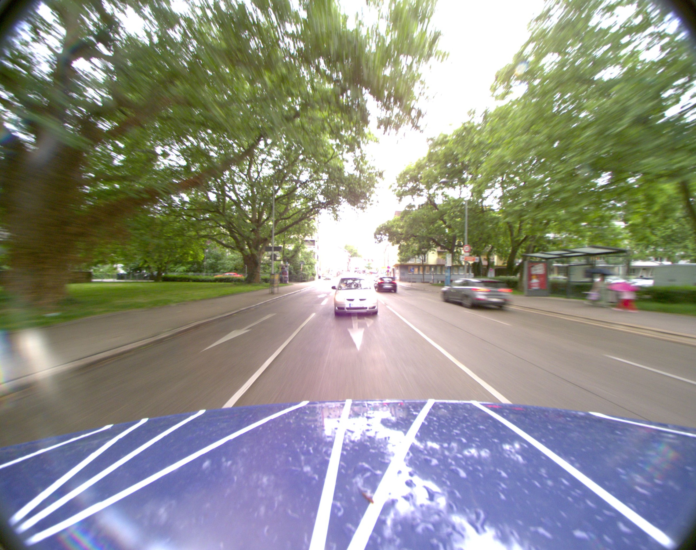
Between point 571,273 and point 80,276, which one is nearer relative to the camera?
point 80,276

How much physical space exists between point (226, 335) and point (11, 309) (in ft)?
20.5

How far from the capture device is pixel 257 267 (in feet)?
84.4

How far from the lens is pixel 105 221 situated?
327 inches

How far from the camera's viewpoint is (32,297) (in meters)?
7.42

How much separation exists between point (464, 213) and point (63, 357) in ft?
72.5

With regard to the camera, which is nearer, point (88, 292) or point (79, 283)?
point (79, 283)

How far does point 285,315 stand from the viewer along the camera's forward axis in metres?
10.4

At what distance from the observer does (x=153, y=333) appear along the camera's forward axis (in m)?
6.78

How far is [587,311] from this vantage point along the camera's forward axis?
10179 millimetres

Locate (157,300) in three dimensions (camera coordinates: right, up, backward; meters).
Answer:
(-9.58, -1.13, -12.18)

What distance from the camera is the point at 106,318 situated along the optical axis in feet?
25.5

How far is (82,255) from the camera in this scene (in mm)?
8118

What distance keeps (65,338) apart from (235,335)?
3.78m

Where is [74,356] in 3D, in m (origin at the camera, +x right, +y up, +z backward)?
(-5.51, -1.57, -4.90)

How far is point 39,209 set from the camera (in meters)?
7.36

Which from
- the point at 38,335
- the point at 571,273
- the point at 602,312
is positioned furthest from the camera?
the point at 571,273

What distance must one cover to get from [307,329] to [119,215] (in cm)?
758

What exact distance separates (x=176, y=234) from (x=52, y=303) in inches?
740

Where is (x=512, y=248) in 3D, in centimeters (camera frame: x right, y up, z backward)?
(2037, 365, -3052)

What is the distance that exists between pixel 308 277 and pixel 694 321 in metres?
41.0

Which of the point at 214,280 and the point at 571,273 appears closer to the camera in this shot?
the point at 571,273

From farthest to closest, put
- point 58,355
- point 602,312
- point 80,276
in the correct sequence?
point 602,312 > point 80,276 > point 58,355
